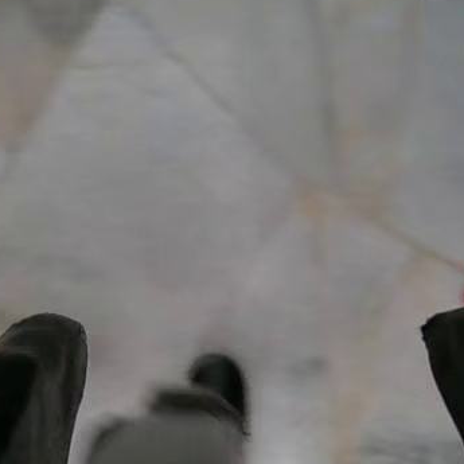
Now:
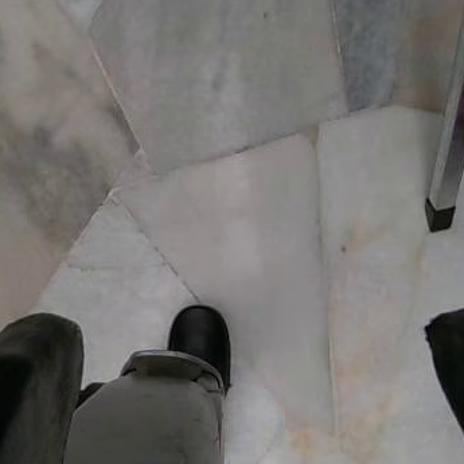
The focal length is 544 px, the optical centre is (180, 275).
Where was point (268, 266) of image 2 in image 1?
[267, 43]
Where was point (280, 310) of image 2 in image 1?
[282, 82]
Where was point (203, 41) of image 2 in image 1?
out of view
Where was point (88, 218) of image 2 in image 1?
[90, 19]
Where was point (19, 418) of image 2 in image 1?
on the gripper
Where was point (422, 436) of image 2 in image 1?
[432, 187]
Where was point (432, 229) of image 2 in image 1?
out of view
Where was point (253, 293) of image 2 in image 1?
[255, 70]
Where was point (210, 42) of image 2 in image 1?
out of view
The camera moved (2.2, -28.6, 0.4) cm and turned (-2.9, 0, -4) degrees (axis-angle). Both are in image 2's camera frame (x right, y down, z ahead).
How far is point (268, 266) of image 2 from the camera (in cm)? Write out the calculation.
Same point in image 1: (267, 43)
Lens distortion: small
With the camera's turn undone = (267, 43) rotated by (2.9, 0, 4) degrees = (286, 17)
Shift in y = 17 - 266 = -249 px
Pixels from centre = 17 - 275 = -258 px
Depth = (focal length * move down - pixels from centre * move ahead) / shift = (544 * (-28.6) - (-258) * 0.4) / (-249) = (-15558.4 - (-103.2)) / (-249) = -15455.2 / (-249) = 62.1 cm
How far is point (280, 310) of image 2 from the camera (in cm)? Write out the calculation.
Same point in image 1: (282, 82)
Lens distortion: small
With the camera's turn undone = (282, 82) rotated by (2.9, 0, 4) degrees = (298, 58)
Shift in y = 58 - 310 = -252 px
Pixels from centre = 58 - 275 = -217 px
Depth = (focal length * move down - pixels from centre * move ahead) / shift = (544 * (-28.6) - (-217) * 0.4) / (-252) = (-15558.4 - (-86.8)) / (-252) = -15471.6 / (-252) = 61.4 cm
